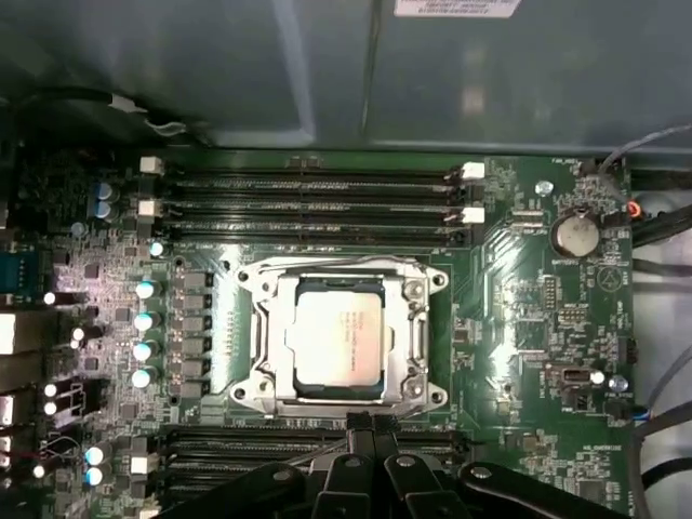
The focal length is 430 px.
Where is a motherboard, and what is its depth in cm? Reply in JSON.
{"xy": [224, 302], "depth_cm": 20.7}
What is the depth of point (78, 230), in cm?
20.7
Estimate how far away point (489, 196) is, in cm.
21.0
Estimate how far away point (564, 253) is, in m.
0.205
